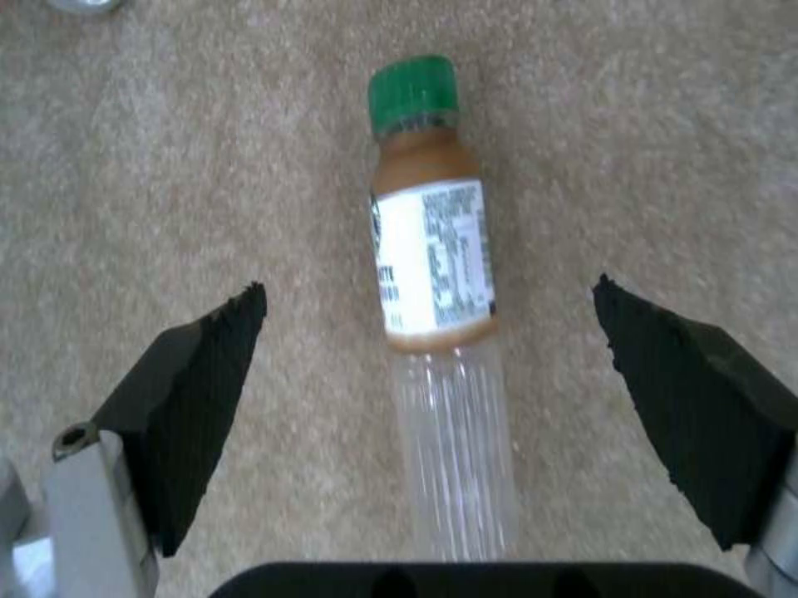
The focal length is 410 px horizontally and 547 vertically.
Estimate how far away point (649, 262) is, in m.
0.202
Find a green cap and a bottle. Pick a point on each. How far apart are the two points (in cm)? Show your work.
Green cap: pixel (416, 85), depth ≈ 18.3 cm
Bottle: pixel (428, 204), depth ≈ 18.0 cm
Gap in the image plane ≈ 4.2 cm
Depth gap = 18.3 - 18.0 = 0.3 cm
Total distance = sqrt(gap in the image plane^2 + depth gap^2) = sqrt(4.2^2 + 0.3^2) = 4.2 cm
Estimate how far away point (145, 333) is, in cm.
25.5
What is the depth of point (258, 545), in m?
0.262
